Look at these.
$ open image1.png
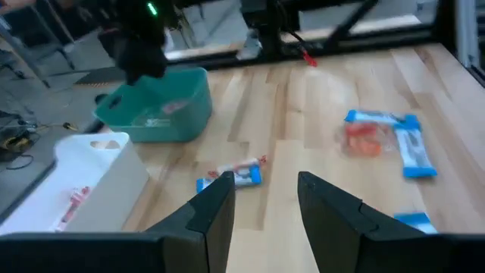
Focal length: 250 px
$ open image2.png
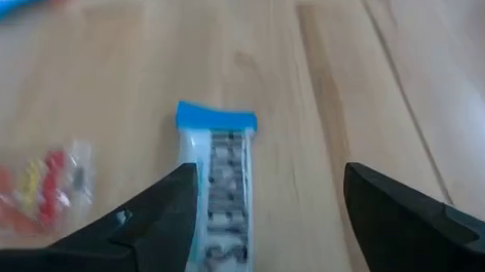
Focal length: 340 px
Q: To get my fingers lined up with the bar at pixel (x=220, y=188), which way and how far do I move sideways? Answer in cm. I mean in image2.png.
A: 2 to the left
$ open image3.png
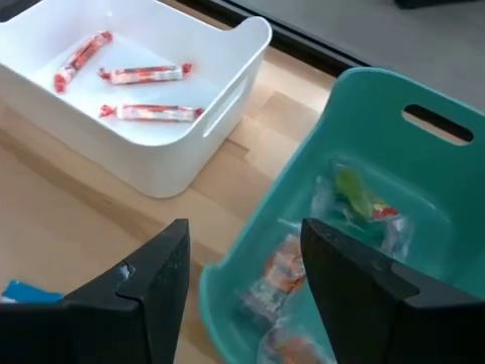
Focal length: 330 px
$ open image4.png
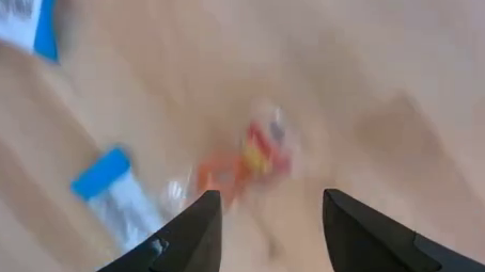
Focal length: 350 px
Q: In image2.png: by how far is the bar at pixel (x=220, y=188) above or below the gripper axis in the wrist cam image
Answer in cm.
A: 1 down
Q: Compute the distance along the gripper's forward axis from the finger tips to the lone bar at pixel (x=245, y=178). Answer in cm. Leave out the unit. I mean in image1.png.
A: 21
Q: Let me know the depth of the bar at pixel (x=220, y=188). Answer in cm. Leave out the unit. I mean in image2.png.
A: 12
